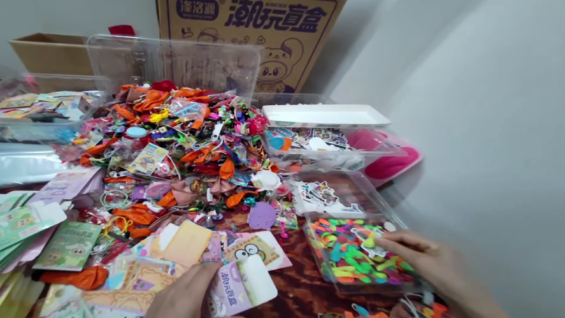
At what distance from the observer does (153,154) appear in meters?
0.391

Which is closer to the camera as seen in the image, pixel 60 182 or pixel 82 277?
pixel 82 277

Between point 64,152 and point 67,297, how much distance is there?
38.1 centimetres

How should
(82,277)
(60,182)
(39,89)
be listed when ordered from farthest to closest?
(39,89) > (60,182) > (82,277)

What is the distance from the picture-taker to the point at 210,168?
442 mm

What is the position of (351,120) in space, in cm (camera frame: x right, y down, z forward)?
(19.6, -15.8, 73.6)

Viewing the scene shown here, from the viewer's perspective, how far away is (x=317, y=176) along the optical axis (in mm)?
663

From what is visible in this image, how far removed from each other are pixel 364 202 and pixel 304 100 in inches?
21.60

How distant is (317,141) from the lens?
0.661m

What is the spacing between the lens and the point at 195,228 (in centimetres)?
34.9

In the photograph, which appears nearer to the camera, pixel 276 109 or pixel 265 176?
pixel 265 176

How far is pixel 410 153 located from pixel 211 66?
0.797 m

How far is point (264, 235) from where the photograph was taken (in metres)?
0.420

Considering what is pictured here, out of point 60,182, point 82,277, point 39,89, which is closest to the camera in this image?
point 82,277

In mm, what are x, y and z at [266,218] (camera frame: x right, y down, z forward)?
(-36, 174, 453)

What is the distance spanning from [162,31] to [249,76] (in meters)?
0.296

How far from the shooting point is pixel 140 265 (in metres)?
0.269

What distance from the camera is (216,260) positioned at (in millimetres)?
335

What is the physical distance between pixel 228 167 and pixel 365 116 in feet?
1.729

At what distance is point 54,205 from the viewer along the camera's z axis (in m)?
0.230

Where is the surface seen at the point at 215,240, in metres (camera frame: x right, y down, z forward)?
(-0.123, 0.206, 0.357)

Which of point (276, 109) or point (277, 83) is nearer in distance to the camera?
point (276, 109)

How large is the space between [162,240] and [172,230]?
2.7 centimetres
